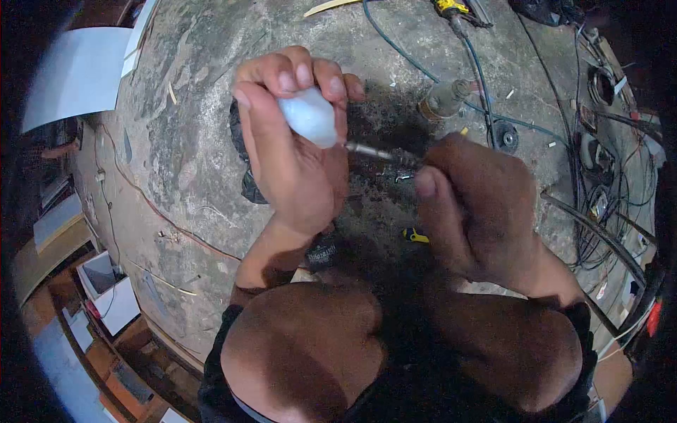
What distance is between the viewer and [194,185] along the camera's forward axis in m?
0.542

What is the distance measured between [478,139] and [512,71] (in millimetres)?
223

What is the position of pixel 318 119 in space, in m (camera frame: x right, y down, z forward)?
(-0.012, -0.050, 0.104)

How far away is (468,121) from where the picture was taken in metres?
0.377

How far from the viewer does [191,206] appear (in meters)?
0.565

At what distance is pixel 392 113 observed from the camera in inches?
15.93

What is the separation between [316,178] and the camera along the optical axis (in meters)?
0.123

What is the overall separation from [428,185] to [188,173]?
0.674m

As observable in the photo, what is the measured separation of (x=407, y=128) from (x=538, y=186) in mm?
383

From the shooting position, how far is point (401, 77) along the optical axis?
1.231 ft

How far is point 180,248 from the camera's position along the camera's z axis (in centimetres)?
62.4

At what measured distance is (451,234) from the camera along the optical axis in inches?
4.14

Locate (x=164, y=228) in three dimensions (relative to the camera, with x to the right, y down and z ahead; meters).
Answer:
(-0.660, 0.046, 0.608)

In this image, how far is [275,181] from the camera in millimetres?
112

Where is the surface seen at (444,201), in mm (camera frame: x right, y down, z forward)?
(52, -8, 100)
